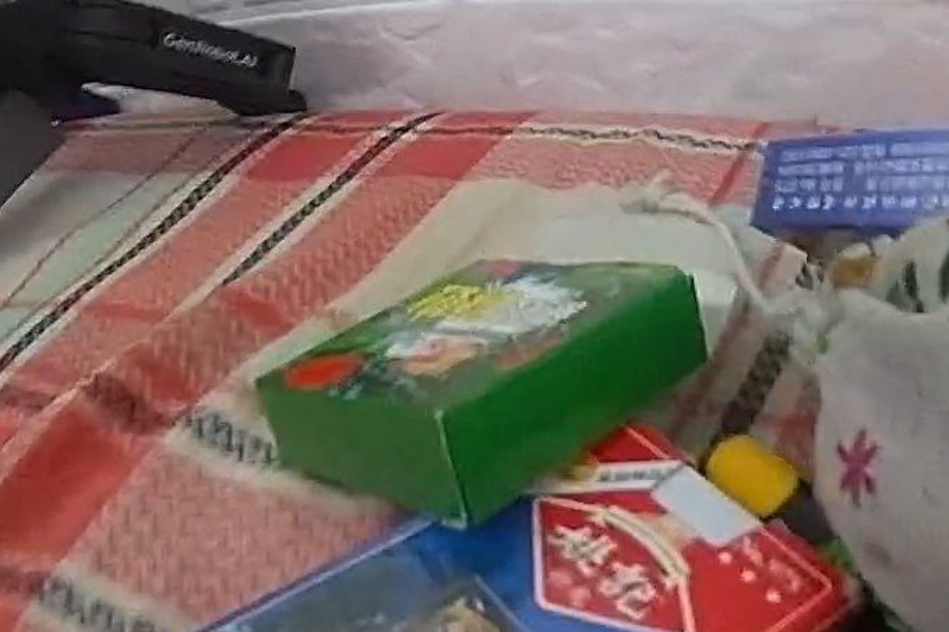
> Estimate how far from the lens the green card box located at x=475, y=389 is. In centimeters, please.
Approximately 15.9 cm.
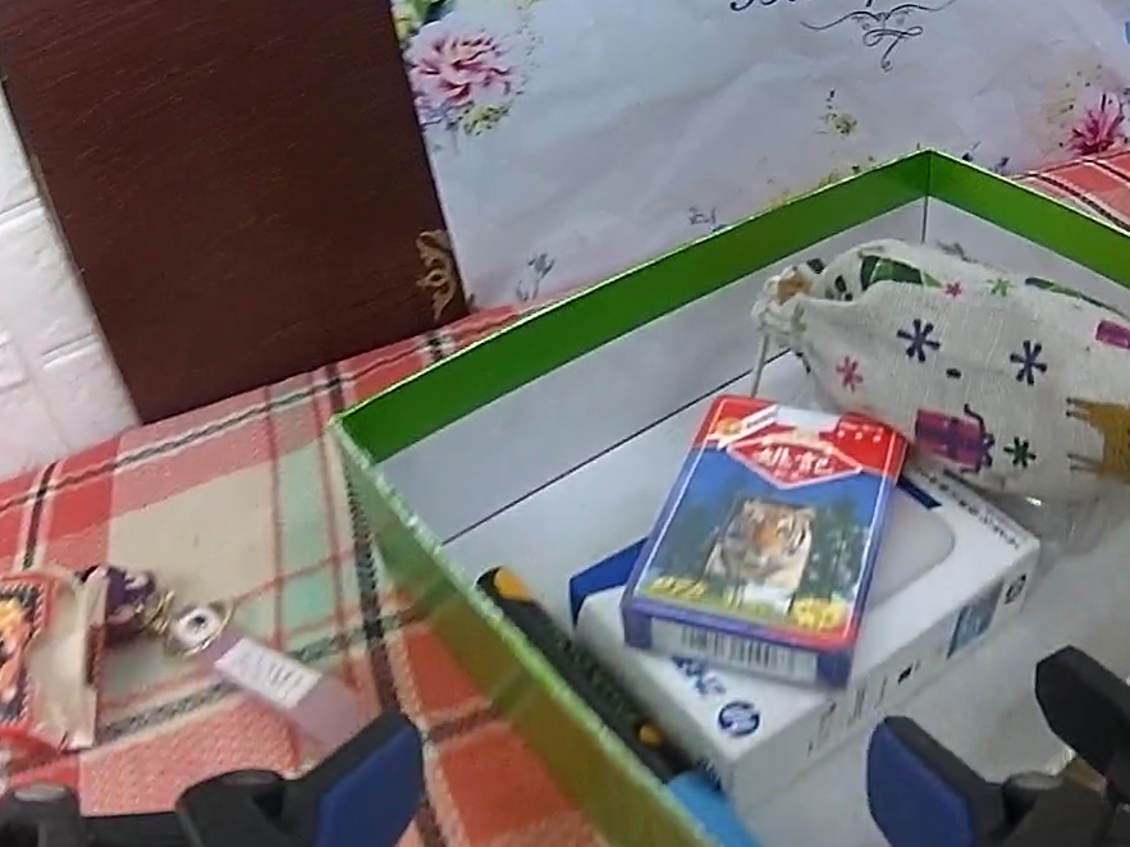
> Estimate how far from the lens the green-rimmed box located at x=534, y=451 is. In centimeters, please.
Approximately 33.1 cm.
